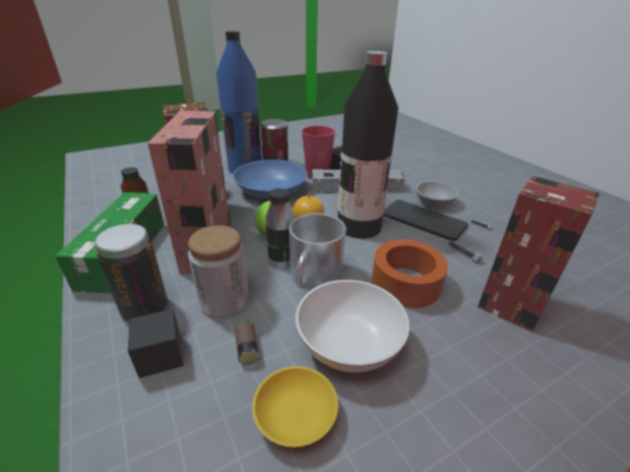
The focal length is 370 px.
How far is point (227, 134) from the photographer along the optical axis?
2.831ft

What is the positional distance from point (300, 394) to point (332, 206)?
45.2cm

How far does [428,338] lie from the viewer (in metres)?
0.494

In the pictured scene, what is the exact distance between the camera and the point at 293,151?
1.052 metres

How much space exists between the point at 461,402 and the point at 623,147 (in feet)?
2.513

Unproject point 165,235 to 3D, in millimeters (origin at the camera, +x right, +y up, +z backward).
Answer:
(-280, 1, -687)

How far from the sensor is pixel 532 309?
0.491 metres

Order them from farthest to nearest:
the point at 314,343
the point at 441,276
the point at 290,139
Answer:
the point at 290,139 → the point at 441,276 → the point at 314,343

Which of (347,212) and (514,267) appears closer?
(514,267)

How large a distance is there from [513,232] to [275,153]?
1.910ft

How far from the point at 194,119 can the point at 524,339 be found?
22.39 inches

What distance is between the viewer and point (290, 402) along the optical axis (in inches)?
16.12

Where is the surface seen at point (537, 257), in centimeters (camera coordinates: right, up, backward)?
(27.8, -2.6, -45.6)

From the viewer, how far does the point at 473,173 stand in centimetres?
94.9

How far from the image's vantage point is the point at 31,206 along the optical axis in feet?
6.524

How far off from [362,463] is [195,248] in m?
0.305

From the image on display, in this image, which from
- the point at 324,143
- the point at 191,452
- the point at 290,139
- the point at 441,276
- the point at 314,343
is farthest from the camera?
the point at 290,139

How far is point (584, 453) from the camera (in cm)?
37.3

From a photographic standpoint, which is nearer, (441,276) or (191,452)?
(191,452)

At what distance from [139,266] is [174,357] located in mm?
121

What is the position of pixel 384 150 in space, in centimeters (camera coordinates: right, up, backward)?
(11.4, 13.9, -60.0)

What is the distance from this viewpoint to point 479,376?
44.7cm

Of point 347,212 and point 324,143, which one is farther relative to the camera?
point 324,143
